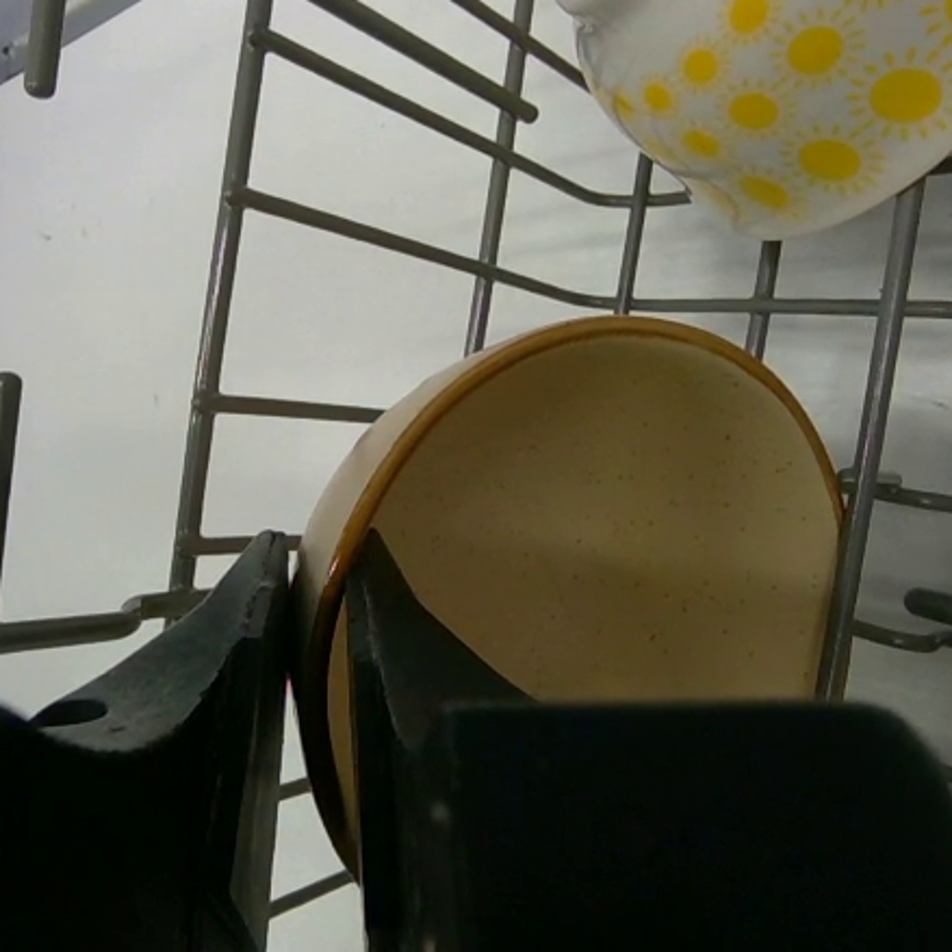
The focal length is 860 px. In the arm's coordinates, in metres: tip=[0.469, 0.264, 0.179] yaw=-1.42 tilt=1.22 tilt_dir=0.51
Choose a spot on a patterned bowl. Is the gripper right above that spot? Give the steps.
Patterned bowl: pixel (794, 61)
Where the gripper would land: (686, 569)
Gap right in the picture ~ 0.071 m
Gap up in the picture ~ 0.083 m
Picture right, in the arm's axes = (cos(yaw), sin(yaw)) = (cos(-1.42), sin(-1.42)) = (0.150, -0.989)
Picture up, in the arm's axes = (-sin(yaw), cos(yaw)) = (0.989, 0.150)
Move = gap right * picture right + gap up * picture up = 0.071 * (0.150, -0.989) + 0.083 * (0.989, 0.150) = (0.093, -0.058) m
Target = tip + move = (0.469, 0.264) + (0.093, -0.058) = (0.562, 0.206) m
Length of the move = sqrt(0.093**2 + (-0.058)**2) = 0.110 m
Lined up (within 0.02 m)? 0.110 >= 0.02, so no
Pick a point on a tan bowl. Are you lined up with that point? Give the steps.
Tan bowl: pixel (606, 497)
Where the gripper would land: (686, 569)
Gap right in the picture ~ 0.024 m (measured parallel to the ground, though from here the point appears left of the landing spot)
Gap up in the picture ~ 0.012 m
Picture right, in the arm's axes = (cos(yaw), sin(yaw)) = (cos(-1.42), sin(-1.42)) = (0.150, -0.989)
Picture up, in the arm's axes = (-sin(yaw), cos(yaw)) = (0.989, 0.150)
Move = gap right * picture right + gap up * picture up = 0.024 * (0.150, -0.989) + 0.012 * (0.989, 0.150) = (0.015, -0.022) m
Target = tip + move = (0.469, 0.264) + (0.015, -0.022) = (0.484, 0.242) m
Length of the move = sqrt(0.015**2 + (-0.022)**2) = 0.027 m
Lined up (within 0.02 m)? 0.027 >= 0.02, so no
